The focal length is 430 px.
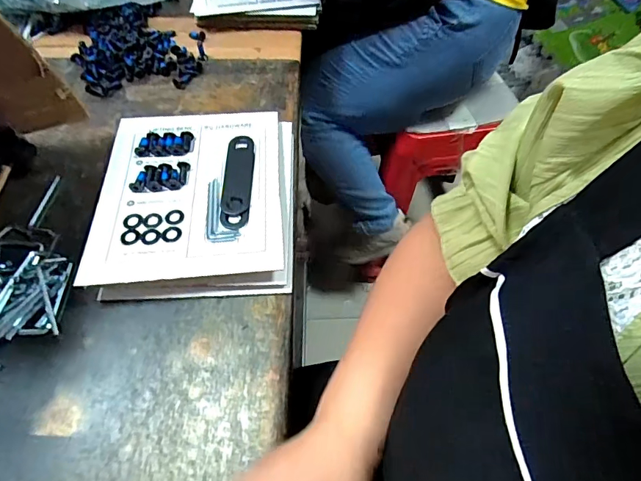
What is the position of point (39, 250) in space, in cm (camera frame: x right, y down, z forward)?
(-29.6, 1.0, 48.3)

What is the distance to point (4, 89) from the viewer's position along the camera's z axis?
1.610ft

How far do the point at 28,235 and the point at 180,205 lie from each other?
0.567 feet

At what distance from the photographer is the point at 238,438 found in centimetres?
38.2

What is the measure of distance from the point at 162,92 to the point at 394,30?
1.263 ft

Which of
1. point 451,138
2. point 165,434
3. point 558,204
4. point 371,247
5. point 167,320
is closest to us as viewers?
point 558,204

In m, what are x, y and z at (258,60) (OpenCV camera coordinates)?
(-0.091, -0.268, 0.647)

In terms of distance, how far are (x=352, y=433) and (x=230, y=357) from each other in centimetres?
18.3

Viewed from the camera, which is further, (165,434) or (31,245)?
(31,245)

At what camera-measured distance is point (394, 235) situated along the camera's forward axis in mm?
1008

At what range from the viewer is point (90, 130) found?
0.583 m

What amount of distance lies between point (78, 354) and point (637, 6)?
6.585ft

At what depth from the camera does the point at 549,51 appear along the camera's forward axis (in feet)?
5.223

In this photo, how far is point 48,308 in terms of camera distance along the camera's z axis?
446 millimetres

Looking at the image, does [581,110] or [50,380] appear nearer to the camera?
[581,110]

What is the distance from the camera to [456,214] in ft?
1.032

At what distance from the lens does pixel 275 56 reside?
0.670 metres

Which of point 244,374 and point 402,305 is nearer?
point 402,305

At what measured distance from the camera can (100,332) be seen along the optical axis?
0.441m

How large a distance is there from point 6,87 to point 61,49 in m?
0.225

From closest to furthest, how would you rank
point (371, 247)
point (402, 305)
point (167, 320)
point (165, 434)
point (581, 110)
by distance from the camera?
1. point (581, 110)
2. point (402, 305)
3. point (165, 434)
4. point (167, 320)
5. point (371, 247)

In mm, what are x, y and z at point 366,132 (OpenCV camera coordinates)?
(95, -222, 877)

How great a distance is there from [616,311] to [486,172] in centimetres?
10.8
